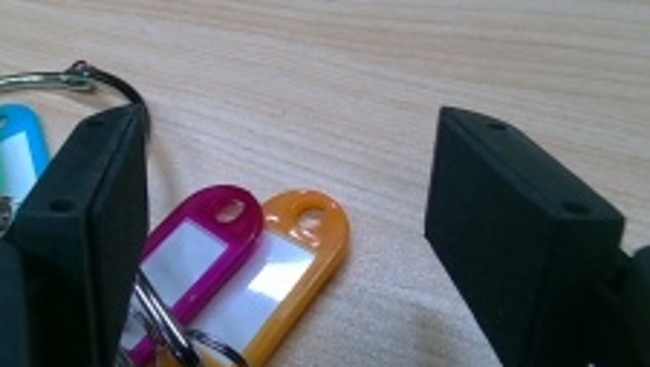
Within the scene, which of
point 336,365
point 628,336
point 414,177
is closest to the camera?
point 628,336

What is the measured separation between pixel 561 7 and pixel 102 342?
14.4 centimetres

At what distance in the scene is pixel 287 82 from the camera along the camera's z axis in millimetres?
159

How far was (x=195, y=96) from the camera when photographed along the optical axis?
6.24 inches

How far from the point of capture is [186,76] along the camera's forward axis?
0.534 ft

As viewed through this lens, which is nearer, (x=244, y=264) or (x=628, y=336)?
(x=628, y=336)

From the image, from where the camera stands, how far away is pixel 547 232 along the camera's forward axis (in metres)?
0.08

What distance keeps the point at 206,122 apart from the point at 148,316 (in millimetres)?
60

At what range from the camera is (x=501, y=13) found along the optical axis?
0.17 m

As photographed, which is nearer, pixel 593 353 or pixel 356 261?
pixel 593 353

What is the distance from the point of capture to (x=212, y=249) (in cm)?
12.6

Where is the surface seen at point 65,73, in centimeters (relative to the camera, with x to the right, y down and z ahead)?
(-6.9, -2.9, 15.9)

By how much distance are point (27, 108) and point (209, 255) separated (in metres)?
0.07

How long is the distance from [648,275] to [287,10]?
127 millimetres

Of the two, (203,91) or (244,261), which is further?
(203,91)

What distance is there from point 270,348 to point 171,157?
0.05 m

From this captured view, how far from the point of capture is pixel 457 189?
9.7cm

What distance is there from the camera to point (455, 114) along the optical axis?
0.10 metres

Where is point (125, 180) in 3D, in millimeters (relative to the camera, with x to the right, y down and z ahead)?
(-28, 0, 85)

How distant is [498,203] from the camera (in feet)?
0.28

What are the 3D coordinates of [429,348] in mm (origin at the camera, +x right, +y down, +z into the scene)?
(18, 29, 119)

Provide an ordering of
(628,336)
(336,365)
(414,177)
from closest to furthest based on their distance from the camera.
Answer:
(628,336), (336,365), (414,177)

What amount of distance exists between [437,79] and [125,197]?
94 millimetres
